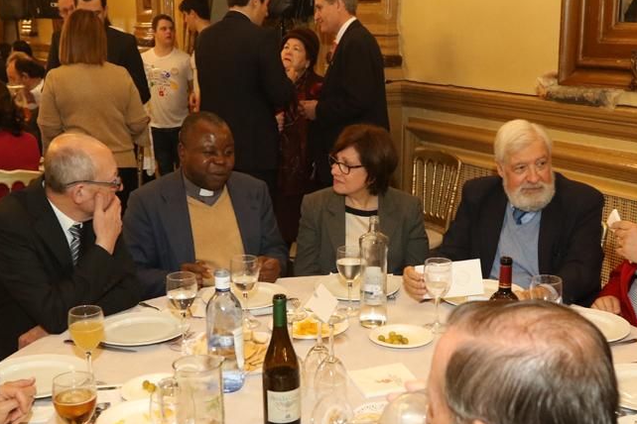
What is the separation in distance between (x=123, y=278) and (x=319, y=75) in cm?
371

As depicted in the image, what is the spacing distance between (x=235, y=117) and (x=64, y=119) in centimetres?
114

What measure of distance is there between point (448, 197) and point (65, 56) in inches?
102

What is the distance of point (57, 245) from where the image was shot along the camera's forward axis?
9.35ft

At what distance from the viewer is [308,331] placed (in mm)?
2392

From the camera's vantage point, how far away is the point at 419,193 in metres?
5.60

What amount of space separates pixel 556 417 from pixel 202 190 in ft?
8.39

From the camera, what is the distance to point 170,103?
673cm

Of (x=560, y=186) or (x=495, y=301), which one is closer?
(x=495, y=301)

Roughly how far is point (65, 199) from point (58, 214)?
0.24 ft

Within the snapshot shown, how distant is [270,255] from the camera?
139 inches

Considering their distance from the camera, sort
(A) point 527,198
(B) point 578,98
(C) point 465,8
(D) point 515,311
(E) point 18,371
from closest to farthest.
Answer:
1. (D) point 515,311
2. (E) point 18,371
3. (A) point 527,198
4. (B) point 578,98
5. (C) point 465,8

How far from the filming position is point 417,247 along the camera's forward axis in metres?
3.49

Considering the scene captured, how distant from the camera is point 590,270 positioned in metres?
3.19

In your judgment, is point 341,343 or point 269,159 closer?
point 341,343

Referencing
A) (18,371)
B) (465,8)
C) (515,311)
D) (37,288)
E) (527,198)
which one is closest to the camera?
(515,311)

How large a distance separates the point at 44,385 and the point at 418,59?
4.43 m

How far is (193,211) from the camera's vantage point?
11.4ft

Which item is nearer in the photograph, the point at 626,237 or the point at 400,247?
the point at 626,237

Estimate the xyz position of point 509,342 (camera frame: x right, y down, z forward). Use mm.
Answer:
(254, 173, 1103)

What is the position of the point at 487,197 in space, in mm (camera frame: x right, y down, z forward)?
(688, -57, 3415)

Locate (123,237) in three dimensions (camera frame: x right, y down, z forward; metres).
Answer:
(-0.73, 0.10, 3.19)

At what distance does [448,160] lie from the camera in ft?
16.8
